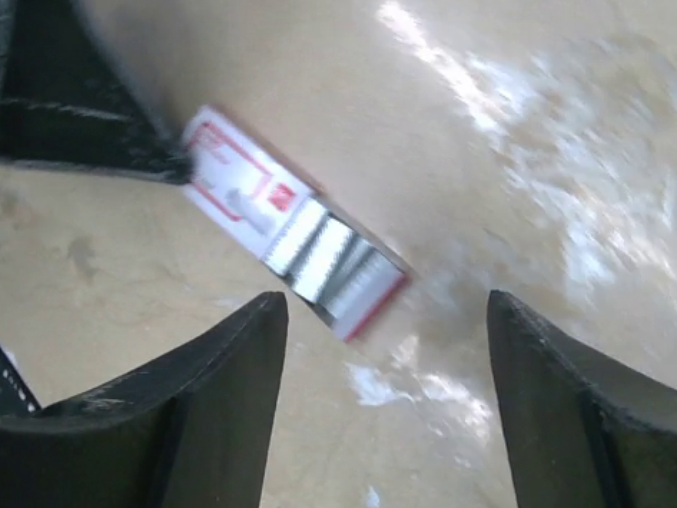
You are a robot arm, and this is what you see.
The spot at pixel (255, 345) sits 0.114 m from the camera.
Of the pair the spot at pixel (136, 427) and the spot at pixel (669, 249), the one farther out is the spot at pixel (669, 249).
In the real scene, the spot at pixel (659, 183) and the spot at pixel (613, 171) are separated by 0.017 m, point to point.
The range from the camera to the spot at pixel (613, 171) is 0.208 m.
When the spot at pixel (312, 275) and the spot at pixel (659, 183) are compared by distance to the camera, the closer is the spot at pixel (659, 183).
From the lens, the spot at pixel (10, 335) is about 0.310 m away.
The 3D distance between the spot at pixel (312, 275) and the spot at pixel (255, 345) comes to 0.129 m.
